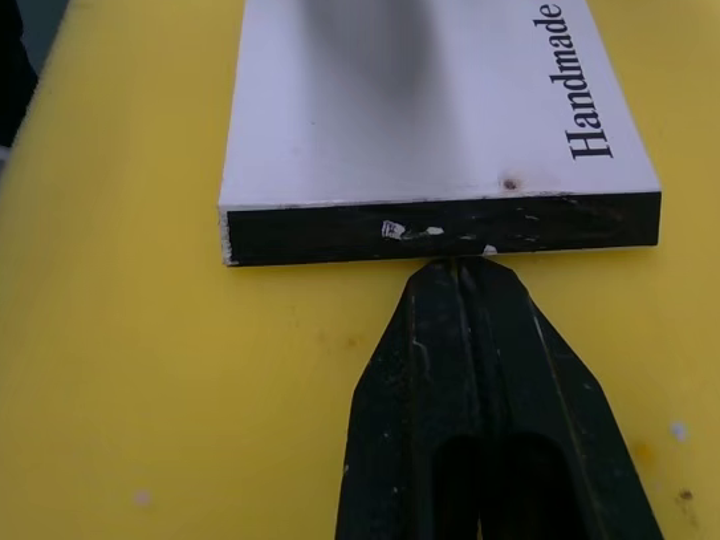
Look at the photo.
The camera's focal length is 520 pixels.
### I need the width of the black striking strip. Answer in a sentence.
It's about 1.0 cm across.

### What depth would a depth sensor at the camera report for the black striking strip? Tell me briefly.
10.0 cm or so.

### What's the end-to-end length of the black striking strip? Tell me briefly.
Best guess, 8.3 cm.

